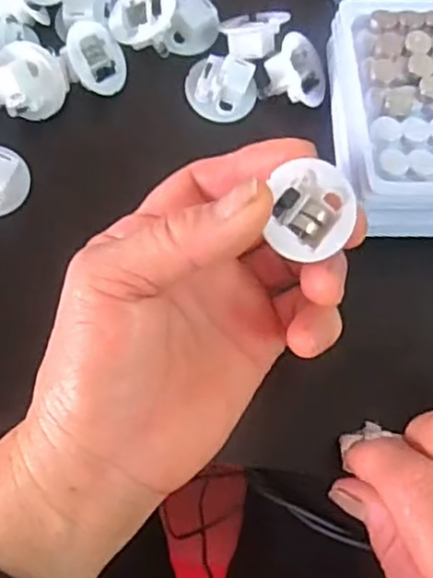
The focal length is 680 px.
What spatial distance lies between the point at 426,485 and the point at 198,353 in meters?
0.087

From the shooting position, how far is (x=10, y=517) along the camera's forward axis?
22.5 cm

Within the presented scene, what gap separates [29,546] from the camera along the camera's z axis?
226 millimetres

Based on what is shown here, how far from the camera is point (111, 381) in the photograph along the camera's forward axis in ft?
0.723

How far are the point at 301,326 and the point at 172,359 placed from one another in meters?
0.046

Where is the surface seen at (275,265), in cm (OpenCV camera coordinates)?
(2.3, -0.9, 27.3)

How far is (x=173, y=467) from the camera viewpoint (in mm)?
235

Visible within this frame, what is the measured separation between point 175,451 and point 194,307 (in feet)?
0.173

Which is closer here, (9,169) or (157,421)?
(157,421)

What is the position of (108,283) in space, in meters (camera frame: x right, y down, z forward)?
(-0.035, -0.002, 0.218)

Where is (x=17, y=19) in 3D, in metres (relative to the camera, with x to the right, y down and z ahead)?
(-0.093, -0.125, 0.315)

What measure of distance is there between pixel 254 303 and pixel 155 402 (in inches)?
2.31

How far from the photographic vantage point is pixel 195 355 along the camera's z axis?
0.247 meters

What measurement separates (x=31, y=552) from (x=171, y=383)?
7.5 centimetres

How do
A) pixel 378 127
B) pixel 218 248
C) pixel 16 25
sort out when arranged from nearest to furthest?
pixel 218 248
pixel 378 127
pixel 16 25

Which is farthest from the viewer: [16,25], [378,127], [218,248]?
[16,25]

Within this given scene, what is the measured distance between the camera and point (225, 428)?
25.0 cm

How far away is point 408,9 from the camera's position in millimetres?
307

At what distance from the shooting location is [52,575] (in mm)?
230

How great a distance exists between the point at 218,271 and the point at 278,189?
0.044 meters

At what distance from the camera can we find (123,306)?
217 mm

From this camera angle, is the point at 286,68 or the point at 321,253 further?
the point at 286,68
